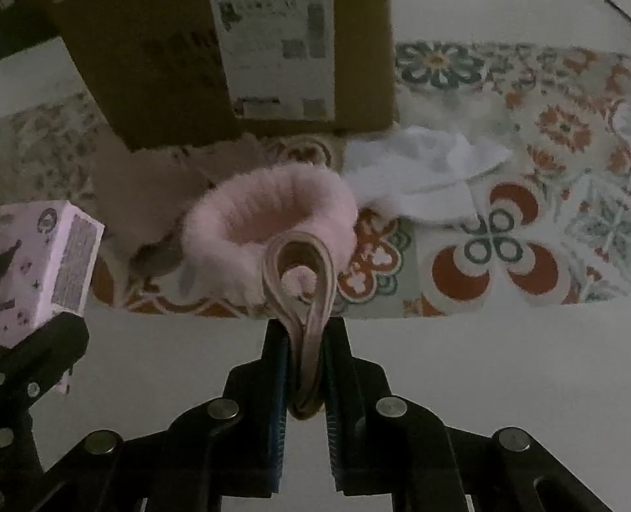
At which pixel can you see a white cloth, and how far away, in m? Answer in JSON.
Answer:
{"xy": [428, 167], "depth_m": 0.248}

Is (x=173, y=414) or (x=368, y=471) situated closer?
(x=368, y=471)

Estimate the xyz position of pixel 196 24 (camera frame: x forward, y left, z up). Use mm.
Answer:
(214, 74, 144)

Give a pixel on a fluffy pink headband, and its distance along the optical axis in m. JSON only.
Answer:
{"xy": [272, 212], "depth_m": 0.211}

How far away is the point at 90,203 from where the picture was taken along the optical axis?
291 mm

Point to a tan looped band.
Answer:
(304, 291)

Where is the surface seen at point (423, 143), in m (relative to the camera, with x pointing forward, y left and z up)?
(0.258, -0.073, 0.075)

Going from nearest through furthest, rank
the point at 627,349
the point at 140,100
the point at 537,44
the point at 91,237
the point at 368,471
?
the point at 368,471 < the point at 91,237 < the point at 627,349 < the point at 140,100 < the point at 537,44

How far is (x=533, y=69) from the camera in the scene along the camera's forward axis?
30.9 cm

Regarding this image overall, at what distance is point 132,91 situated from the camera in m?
0.262

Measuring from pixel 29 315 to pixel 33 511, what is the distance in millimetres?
93

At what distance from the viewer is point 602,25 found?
354mm

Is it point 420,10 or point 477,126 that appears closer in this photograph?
point 477,126

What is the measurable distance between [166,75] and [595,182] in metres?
0.313

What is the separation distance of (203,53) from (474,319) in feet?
0.759

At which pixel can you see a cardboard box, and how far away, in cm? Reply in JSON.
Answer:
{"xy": [232, 23], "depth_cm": 21.4}

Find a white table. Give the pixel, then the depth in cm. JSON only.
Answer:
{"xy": [592, 362], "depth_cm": 17.1}

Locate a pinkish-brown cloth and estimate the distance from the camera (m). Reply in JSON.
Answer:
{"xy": [147, 193], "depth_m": 0.263}

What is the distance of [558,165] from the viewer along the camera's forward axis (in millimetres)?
244

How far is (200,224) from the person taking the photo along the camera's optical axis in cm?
19.2

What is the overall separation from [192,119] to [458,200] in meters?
0.200

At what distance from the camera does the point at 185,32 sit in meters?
0.219

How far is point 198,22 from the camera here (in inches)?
8.38
